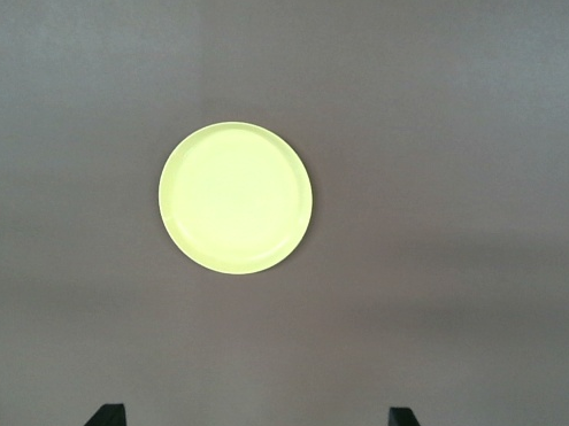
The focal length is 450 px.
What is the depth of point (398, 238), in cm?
56.5
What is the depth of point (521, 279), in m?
0.578
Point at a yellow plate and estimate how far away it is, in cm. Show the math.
Location: (233, 188)
Edge pixels: (159, 198), (312, 198)
Size in the image = 312 - 159 = 153 px
Actual size ~ 18.6 cm
Distance from the camera = focal length * actual size / size in the image = 450 * 18.6 / 153 = 54.7 cm
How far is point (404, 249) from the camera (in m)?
0.569
